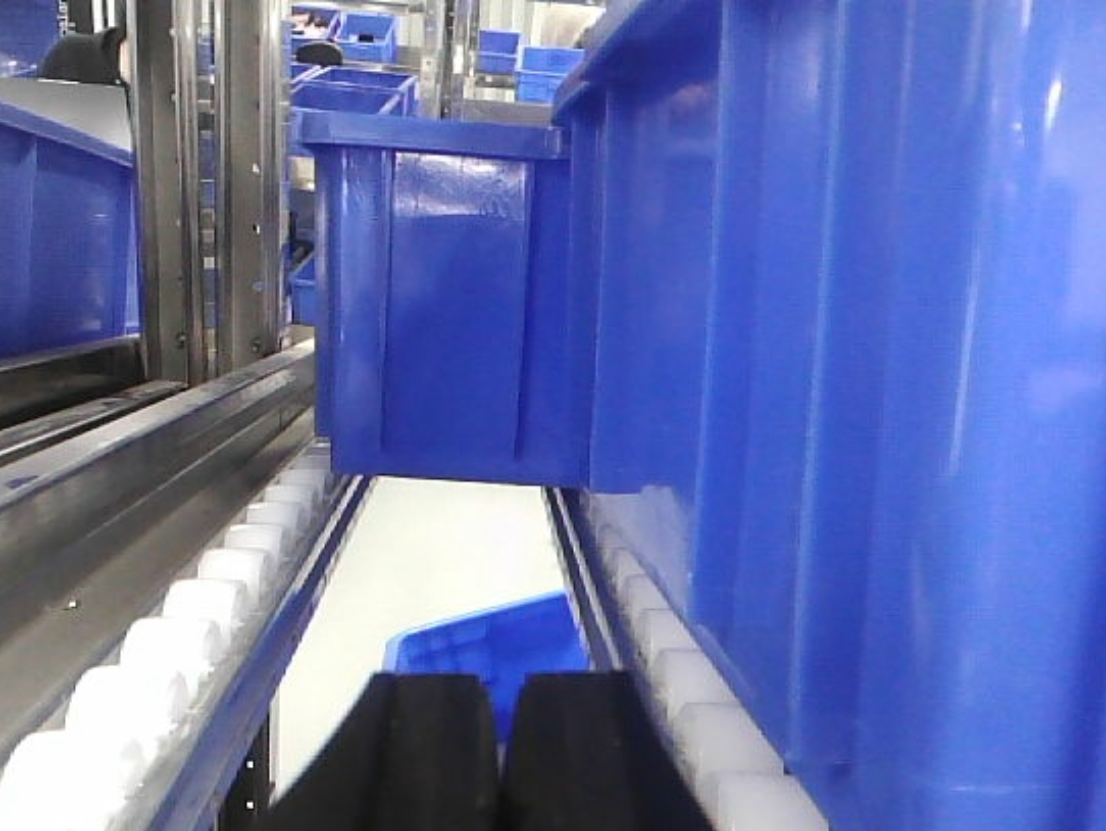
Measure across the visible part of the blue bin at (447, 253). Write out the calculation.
Real span ≈ 18.0 cm
Edge pixels: (439, 121), (462, 476)
Span in the image = √((462 - 439)² + (476 - 121)²) = 356 px
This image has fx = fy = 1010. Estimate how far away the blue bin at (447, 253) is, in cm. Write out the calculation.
Depth = focal length × real span / span in the image = 1010 × 18.0 / 356 = 51.1 cm
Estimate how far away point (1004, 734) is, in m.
0.167
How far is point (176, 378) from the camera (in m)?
0.848
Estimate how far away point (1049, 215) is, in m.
0.147
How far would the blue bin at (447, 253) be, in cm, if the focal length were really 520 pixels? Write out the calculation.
Depth = focal length × real span / span in the image = 520 × 18.0 / 356 = 26.3 cm
